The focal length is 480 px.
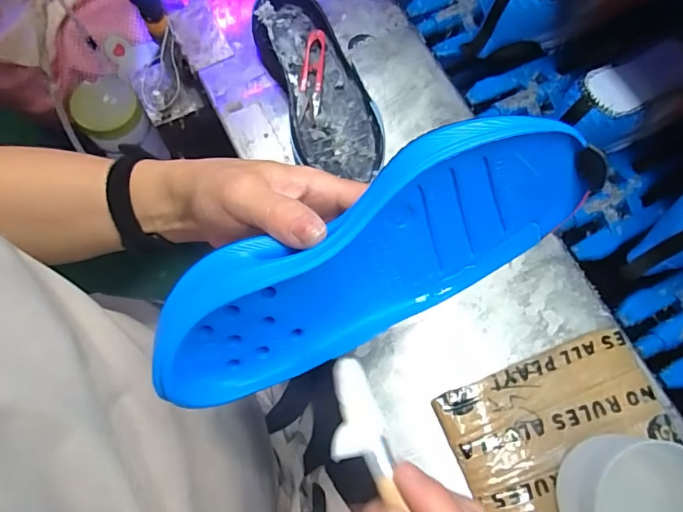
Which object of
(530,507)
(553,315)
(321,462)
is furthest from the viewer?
(321,462)

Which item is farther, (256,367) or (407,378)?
(407,378)

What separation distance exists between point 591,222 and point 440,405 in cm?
26.2

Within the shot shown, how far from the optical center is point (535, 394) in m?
0.406

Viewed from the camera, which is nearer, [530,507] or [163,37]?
[530,507]

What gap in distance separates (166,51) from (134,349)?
0.398m

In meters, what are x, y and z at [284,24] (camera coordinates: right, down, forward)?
(-0.061, -0.251, 0.519)

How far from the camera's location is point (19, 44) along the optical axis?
0.672 metres

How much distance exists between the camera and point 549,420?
0.400 m

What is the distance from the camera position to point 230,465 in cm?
35.5

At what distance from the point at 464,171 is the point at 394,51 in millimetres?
340

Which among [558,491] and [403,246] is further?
[558,491]

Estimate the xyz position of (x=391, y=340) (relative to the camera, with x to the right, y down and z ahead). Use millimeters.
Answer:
(45, 76, 432)

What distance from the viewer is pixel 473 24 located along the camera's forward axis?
23.16 inches

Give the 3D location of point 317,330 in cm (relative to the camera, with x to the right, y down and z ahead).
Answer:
(-1.4, 4.3, 27.7)

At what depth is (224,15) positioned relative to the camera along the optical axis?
1.807 ft

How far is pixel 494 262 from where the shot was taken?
28.7 cm

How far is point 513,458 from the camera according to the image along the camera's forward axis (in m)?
0.389

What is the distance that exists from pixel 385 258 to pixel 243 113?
31.4 cm

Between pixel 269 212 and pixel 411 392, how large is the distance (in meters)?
0.236

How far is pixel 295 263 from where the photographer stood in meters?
0.238

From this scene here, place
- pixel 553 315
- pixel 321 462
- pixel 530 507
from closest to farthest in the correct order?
pixel 530 507, pixel 553 315, pixel 321 462

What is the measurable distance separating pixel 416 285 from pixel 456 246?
3.3 centimetres
